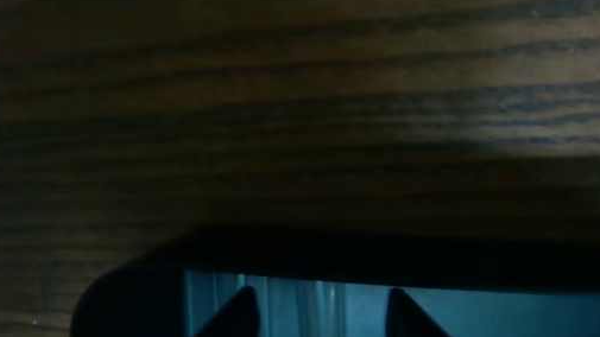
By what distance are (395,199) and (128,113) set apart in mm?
90

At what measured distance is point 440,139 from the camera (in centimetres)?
11.8

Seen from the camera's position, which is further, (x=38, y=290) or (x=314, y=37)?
(x=38, y=290)

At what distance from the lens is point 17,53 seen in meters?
0.12

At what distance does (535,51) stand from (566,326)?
91mm

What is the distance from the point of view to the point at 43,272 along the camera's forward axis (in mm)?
141

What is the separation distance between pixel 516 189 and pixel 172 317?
4.95 inches

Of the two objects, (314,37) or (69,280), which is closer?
(314,37)

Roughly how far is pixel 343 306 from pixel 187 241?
0.06 metres

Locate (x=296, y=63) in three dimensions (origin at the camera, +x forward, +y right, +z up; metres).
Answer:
(0.117, -0.001, 0.032)

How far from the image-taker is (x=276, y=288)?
0.430ft

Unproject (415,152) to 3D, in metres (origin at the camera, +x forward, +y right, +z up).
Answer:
(0.120, 0.037, 0.005)

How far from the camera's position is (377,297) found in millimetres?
128

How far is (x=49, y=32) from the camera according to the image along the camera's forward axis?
0.399ft

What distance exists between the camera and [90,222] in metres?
0.14

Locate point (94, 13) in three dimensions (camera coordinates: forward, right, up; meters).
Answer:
(0.119, -0.062, 0.047)

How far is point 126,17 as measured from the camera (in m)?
0.12

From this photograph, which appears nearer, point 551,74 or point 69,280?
point 551,74

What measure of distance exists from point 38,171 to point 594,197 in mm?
183

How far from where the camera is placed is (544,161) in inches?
4.60

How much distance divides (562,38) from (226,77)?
101mm
